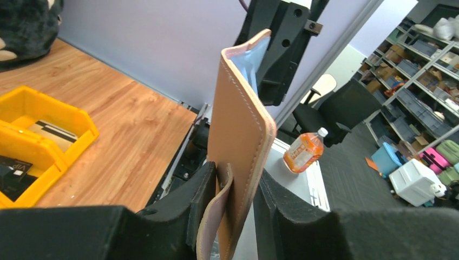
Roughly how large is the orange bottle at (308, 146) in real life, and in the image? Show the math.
Real span ≈ 20.0 cm
Edges: (289, 168), (325, 129)
Span in the image = √((325 − 289)² + (168 − 129)²) = 53 px
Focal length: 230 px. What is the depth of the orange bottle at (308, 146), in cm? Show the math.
Depth = focal length × real span ÷ span in the image = 230 × 20.0 ÷ 53 = 86.8 cm
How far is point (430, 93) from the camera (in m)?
3.797
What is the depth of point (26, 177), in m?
0.446
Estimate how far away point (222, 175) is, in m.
0.127
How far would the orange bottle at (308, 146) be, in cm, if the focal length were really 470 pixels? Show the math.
Depth = focal length × real span ÷ span in the image = 470 × 20.0 ÷ 53 = 177.4 cm
